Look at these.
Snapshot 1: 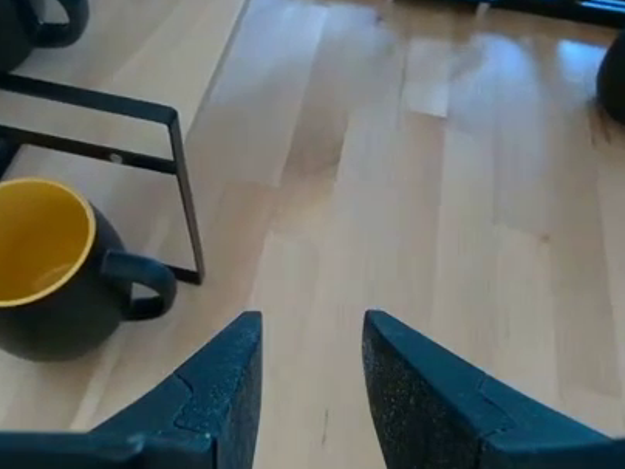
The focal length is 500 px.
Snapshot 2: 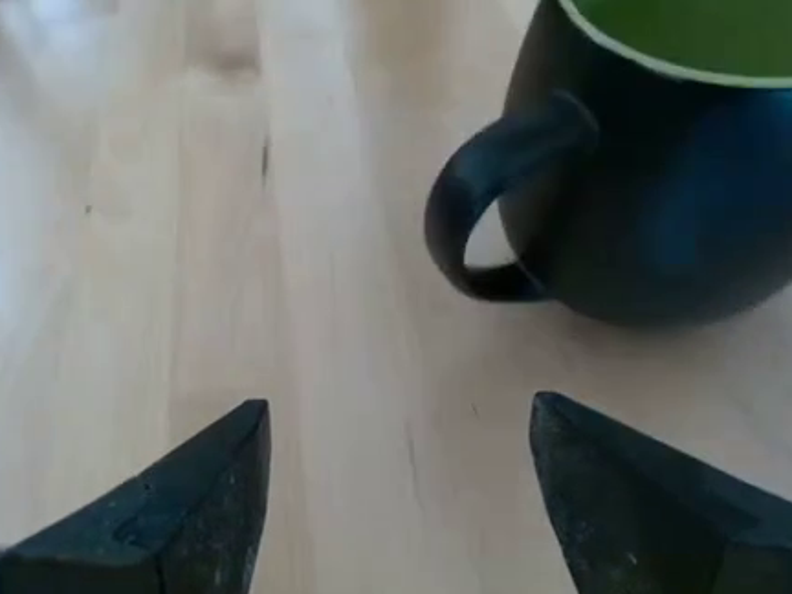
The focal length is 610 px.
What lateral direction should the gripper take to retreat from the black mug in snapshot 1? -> right
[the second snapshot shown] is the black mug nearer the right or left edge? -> right
